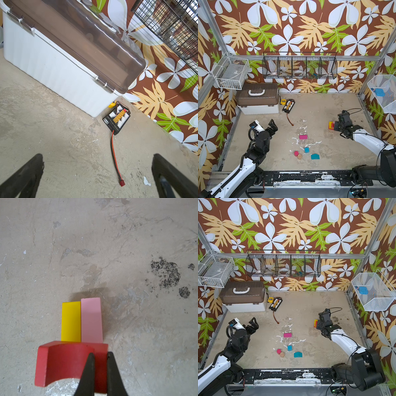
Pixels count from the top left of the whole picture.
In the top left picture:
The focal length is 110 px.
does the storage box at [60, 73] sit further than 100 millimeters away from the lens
Yes.
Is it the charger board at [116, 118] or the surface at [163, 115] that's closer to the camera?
The charger board at [116, 118].
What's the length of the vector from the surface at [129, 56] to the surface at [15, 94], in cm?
27.8 centimeters.
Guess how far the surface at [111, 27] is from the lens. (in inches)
10.3 inches.
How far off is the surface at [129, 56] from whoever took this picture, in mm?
234 millimeters.
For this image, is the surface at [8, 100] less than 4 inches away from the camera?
No.
